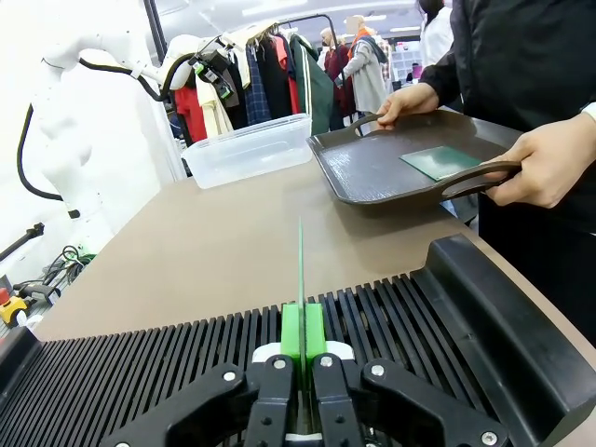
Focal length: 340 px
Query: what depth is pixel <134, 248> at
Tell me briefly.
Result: Looks like 534 mm.
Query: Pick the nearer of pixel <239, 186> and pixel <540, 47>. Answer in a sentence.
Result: That's pixel <540, 47>.
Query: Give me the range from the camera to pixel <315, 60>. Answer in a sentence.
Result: It's roughly 1771 mm from the lens.
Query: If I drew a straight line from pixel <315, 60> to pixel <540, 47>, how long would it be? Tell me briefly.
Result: 1685 mm
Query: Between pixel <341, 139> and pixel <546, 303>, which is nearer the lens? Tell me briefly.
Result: pixel <546, 303>
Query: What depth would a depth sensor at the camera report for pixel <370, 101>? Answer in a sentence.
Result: The depth is 3027 mm.
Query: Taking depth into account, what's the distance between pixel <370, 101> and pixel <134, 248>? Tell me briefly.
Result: 2965 mm or so.
